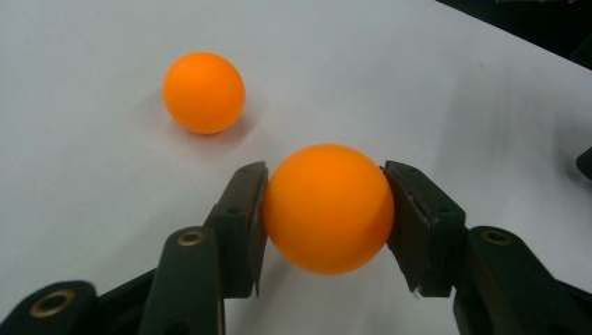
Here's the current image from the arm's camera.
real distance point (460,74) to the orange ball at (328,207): 239 mm.
